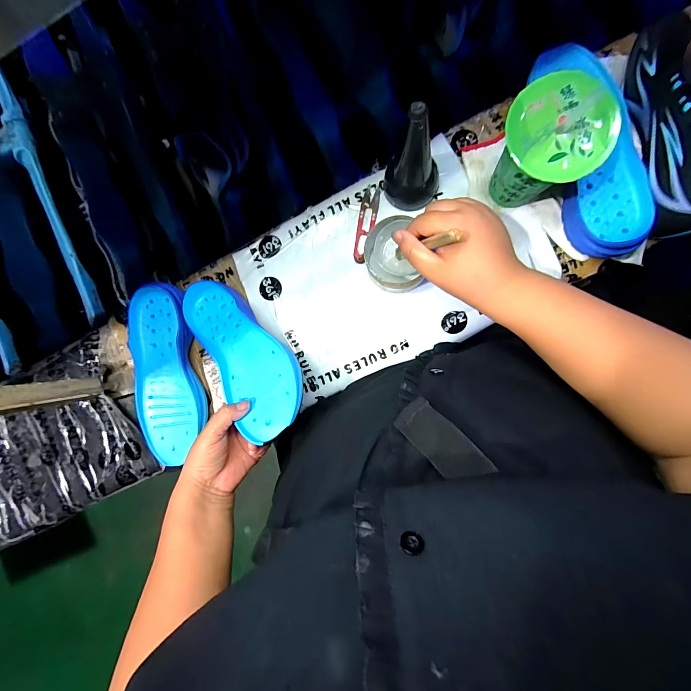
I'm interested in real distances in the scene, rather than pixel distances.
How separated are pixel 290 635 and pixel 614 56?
0.66m

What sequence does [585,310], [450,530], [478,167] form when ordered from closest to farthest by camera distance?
[450,530] < [585,310] < [478,167]

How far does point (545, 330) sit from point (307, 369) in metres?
0.29

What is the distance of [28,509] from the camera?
0.52m

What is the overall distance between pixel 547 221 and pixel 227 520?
0.53m

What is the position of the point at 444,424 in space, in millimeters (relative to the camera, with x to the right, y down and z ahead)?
(75, 60, 256)

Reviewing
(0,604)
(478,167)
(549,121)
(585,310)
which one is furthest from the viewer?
(0,604)

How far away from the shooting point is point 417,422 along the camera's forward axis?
0.868 ft

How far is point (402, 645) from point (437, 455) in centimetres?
11.8

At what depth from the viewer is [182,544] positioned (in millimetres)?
343

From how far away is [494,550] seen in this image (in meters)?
0.17

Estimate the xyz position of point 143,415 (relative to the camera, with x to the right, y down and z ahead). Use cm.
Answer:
(-28.7, 9.9, 47.7)

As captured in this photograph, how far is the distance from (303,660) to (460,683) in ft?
0.22

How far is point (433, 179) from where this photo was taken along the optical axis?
423 millimetres

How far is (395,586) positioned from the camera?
0.16 m

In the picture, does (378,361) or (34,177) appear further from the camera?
(34,177)

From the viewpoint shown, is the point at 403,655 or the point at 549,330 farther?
the point at 549,330

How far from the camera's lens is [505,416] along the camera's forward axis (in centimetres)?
27.6

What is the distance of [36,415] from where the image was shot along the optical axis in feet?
1.71

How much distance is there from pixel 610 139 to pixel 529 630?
0.38 m

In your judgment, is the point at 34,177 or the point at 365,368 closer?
the point at 365,368

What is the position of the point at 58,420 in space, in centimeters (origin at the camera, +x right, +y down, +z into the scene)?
(-43.8, 11.4, 51.4)

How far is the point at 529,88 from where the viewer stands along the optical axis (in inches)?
11.93
